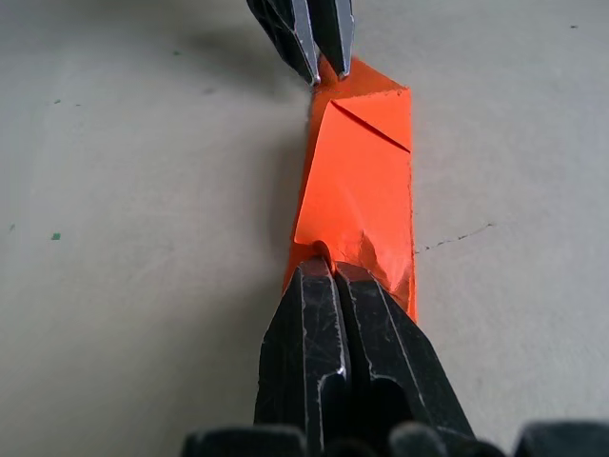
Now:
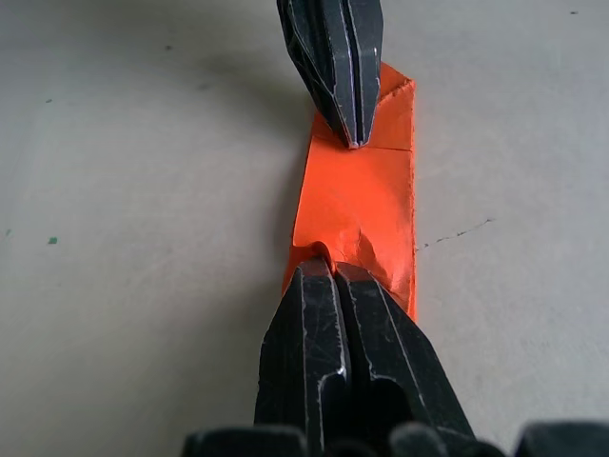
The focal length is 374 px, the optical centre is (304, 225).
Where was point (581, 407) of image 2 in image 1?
[583, 411]
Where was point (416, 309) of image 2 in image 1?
[416, 310]
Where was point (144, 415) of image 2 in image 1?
[140, 412]
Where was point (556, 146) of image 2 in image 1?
[555, 153]
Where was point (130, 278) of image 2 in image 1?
[131, 275]
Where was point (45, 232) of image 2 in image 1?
[47, 228]
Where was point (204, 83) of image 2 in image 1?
[208, 87]
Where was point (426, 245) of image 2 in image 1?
[427, 247]
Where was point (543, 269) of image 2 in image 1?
[544, 274]
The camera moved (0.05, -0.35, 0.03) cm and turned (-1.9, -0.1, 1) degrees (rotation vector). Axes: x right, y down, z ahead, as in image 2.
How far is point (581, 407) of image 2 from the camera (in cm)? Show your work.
Match in image 1: (583, 411)
Lens distortion: small
Without the rotation = (583, 411) rotated by (1.9, 0.1, -1) degrees = (583, 391)
Disparity in y = 391 − 407 = -16 px
Pixels from centre = 391 − 225 = 166 px
Depth = (focal length × move down − pixels from centre × move ahead) / disparity = (374 × (-0.35) − 166 × 0.03) / (-16) = (-130.9 − 4.98) / (-16) = -135.88 / (-16) = 8.5 cm
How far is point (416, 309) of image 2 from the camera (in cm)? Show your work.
Match in image 1: (416, 310)
Lens distortion: small
Without the rotation = (416, 310) rotated by (1.9, 0.1, -1) degrees = (417, 295)
Disparity in y = 295 − 309 = -14 px
Pixels from centre = 295 − 225 = 70 px
Depth = (focal length × move down − pixels from centre × move ahead) / disparity = (374 × (-0.35) − 70 × 0.03) / (-14) = (-130.9 − 2.1) / (-14) = -133 / (-14) = 9.5 cm
